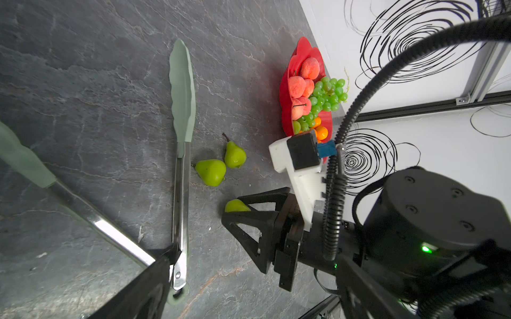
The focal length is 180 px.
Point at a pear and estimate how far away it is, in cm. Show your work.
Location: (210, 168)
Opposite edges: (201, 178), (224, 163)
Size in pixels = √((224 - 201)² + (178 - 163)²) = 27 px
Actual size ≈ 3.0 cm
Depth = focal length × actual size / size in pixels = 180 × 3.0 / 27 = 20.0 cm
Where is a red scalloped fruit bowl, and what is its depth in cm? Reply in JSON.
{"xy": [304, 52], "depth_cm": 37.7}
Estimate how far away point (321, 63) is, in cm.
42.9
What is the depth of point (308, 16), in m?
0.523
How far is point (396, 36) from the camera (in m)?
0.534
